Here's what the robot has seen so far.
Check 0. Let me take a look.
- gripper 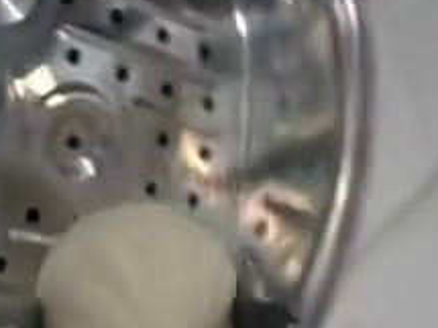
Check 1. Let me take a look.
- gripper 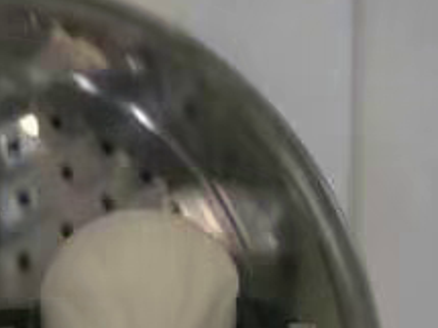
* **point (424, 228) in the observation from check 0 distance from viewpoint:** 60.5 cm.
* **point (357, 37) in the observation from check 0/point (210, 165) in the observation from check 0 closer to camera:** Point (357, 37) in the observation from check 0.
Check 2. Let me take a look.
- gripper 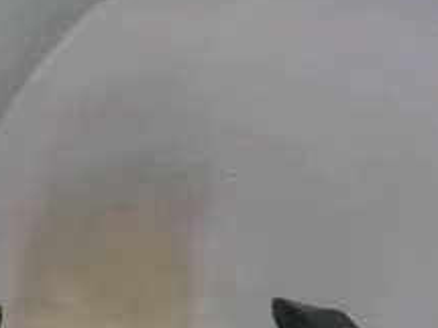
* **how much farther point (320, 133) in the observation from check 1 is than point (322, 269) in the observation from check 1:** 29.2 cm.
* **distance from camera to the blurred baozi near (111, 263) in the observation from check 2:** 30.2 cm.
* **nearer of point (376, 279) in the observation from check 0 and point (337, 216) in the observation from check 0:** Point (337, 216) in the observation from check 0.
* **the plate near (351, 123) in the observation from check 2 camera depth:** 33.9 cm.
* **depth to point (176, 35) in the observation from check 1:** 26.7 cm.
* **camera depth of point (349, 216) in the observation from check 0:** 28.1 cm.
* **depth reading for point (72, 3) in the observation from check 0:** 28.0 cm.
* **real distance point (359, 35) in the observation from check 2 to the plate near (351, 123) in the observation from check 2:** 4.2 cm.
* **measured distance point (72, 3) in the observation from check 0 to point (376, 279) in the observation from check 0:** 38.5 cm.
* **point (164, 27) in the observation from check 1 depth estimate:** 26.0 cm.
